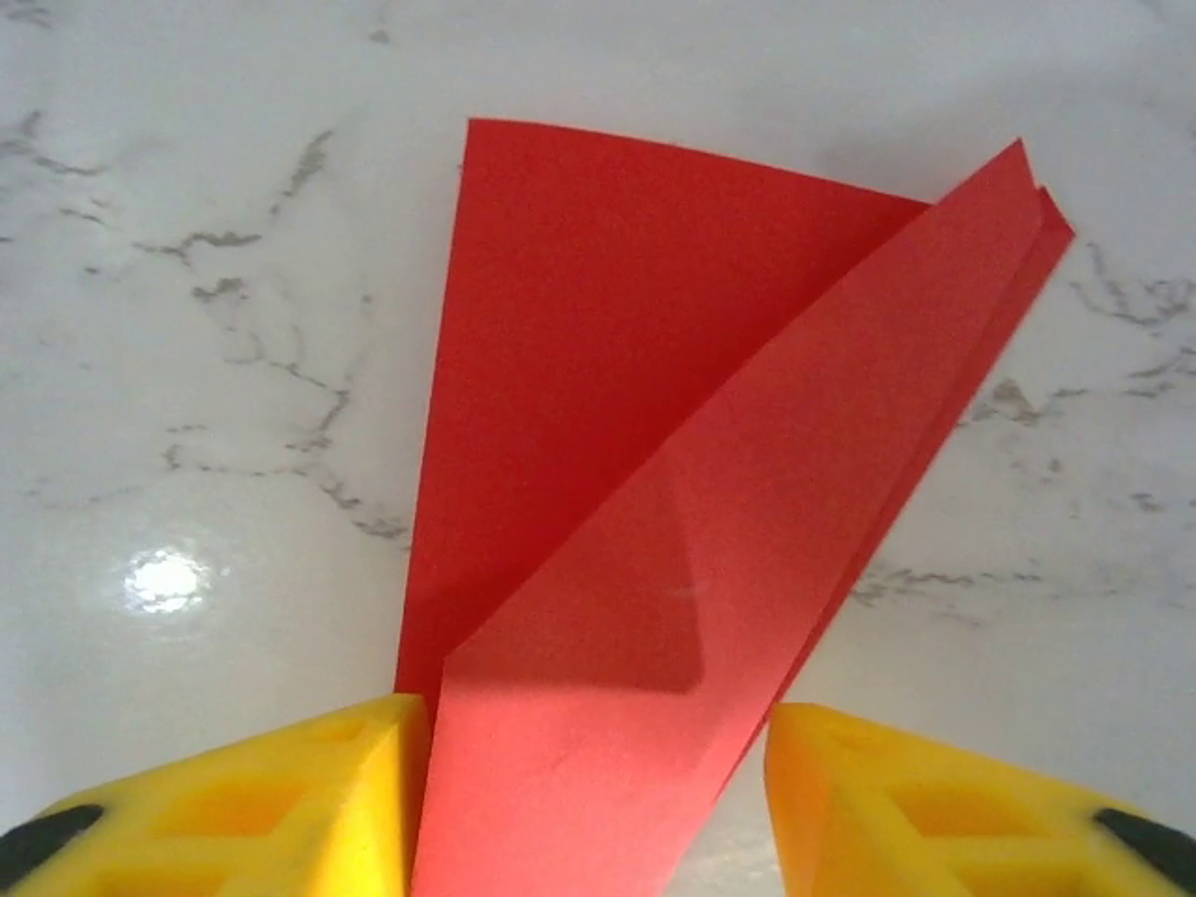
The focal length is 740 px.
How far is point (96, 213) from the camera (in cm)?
10.1
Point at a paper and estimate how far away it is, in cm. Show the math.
Pixel: (707, 363)
Endpoints: (682, 850), (770, 168)
Size in the image = sqrt((770 - 682)^2 + (850 - 168)^2) = 688 px
Physical size: about 9.9 cm
Depth = focal length * physical size / size in the image = 740 * 9.9 / 688 = 10.6 cm
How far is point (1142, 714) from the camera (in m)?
0.110
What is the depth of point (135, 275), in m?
0.102
